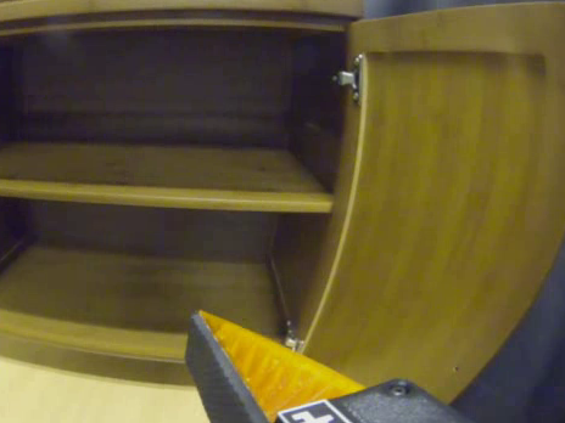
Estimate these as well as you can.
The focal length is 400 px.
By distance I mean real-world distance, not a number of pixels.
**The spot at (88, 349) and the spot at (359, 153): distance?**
I'd say 51 cm.

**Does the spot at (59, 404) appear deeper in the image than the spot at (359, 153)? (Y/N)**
Y

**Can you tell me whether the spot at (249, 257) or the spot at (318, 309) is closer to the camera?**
The spot at (318, 309) is closer.

